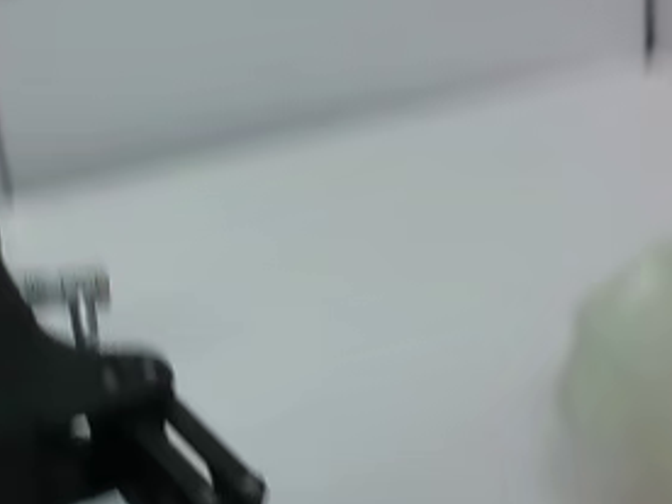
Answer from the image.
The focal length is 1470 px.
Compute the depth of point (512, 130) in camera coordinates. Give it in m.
0.86 m
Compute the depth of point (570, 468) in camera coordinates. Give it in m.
0.54 m
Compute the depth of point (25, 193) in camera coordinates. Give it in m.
0.88 m
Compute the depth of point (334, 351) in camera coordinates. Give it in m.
0.64 m
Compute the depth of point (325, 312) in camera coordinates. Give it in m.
0.68 m
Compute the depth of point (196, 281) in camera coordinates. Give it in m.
0.72 m
